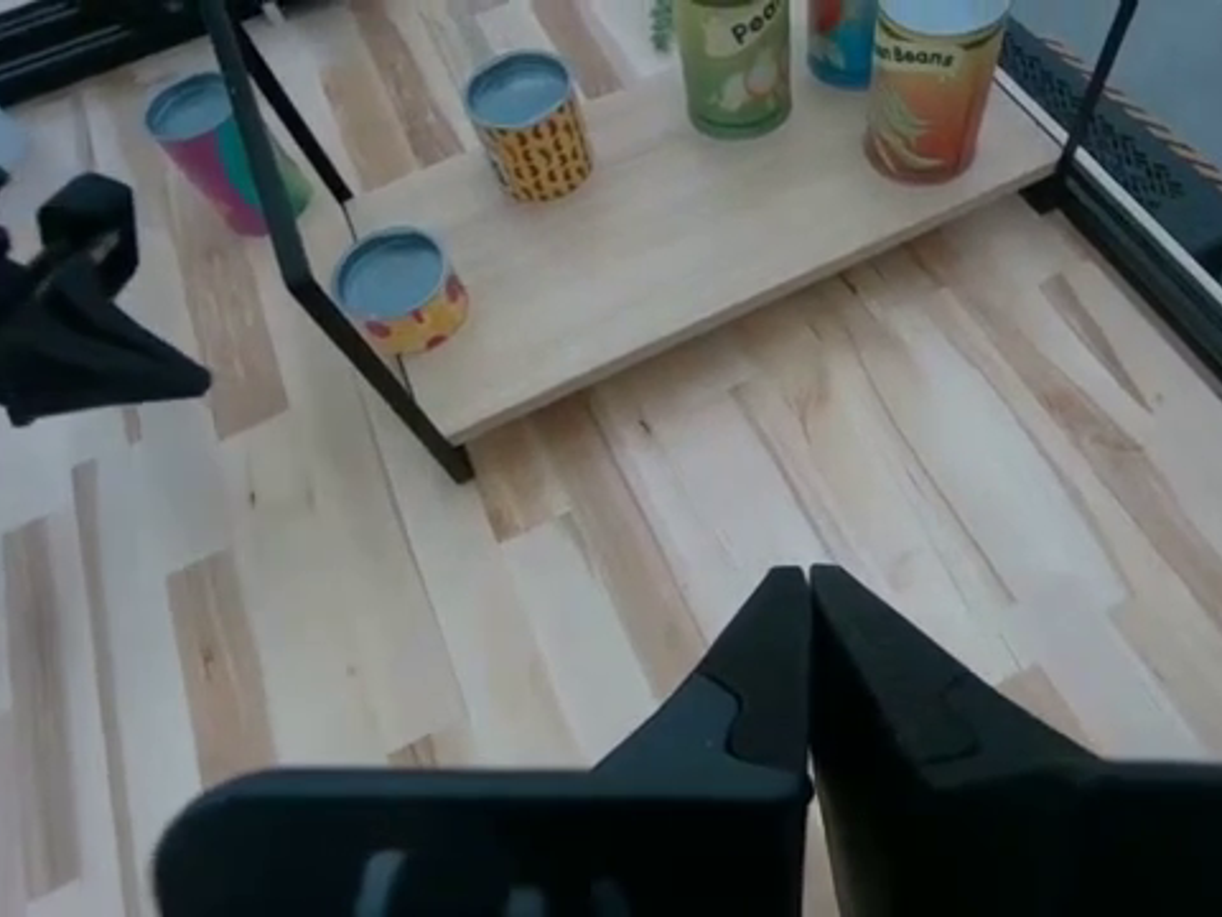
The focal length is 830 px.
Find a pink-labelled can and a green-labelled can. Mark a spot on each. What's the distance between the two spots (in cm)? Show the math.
Pink-labelled can: pixel (189, 110), depth ≈ 51.6 cm
Green-labelled can: pixel (754, 85), depth ≈ 48.2 cm
Gap in the image plane ≈ 35.5 cm
Depth gap = 51.6 − 48.2 = 3.4 cm
Straight-line distance = √(gap in the image plane² + depth gap²) = √(35.5² + 3.4²) = 35.7 cm
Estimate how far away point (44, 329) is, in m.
0.37
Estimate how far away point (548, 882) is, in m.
0.04
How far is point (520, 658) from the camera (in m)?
0.43
